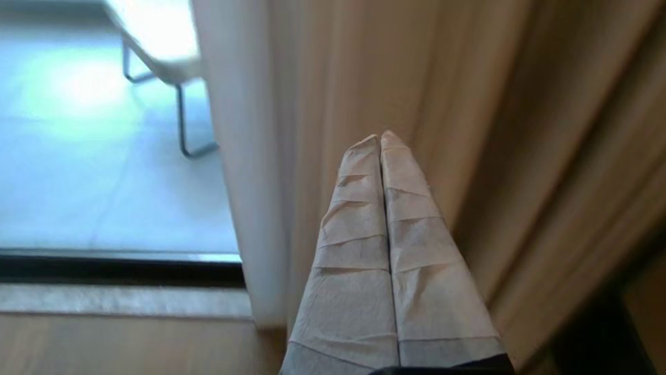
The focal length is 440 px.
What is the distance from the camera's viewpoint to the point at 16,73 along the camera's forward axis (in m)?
1.69

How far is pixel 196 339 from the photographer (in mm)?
1071

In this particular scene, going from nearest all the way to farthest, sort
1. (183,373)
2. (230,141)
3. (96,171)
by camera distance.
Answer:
(230,141), (183,373), (96,171)

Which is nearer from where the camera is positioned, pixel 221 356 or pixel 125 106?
pixel 221 356

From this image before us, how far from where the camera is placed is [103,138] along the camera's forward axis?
57.49 inches

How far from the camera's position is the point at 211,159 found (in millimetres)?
1389

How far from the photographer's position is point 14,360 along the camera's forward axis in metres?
1.05

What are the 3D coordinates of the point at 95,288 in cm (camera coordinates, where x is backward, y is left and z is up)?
(-115.6, 60.6, -25.9)

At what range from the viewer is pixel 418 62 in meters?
0.40

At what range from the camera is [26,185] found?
1.33m

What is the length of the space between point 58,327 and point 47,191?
1.414 feet

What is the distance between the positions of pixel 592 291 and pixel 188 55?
106.5cm

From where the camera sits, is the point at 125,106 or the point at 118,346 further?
the point at 125,106

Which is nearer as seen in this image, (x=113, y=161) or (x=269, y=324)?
(x=269, y=324)

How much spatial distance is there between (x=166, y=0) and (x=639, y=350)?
1.48m

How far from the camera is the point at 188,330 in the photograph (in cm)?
108.7

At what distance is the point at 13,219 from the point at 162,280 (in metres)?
0.48

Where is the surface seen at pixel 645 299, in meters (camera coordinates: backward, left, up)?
(-0.628, -0.450, -0.161)

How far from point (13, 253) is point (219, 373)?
2.064ft

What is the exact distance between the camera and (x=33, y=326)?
110.2 centimetres

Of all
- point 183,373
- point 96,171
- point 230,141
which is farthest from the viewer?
point 96,171

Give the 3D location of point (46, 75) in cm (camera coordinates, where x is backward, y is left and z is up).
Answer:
(-168.0, 107.4, 41.9)

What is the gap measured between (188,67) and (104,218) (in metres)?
0.48
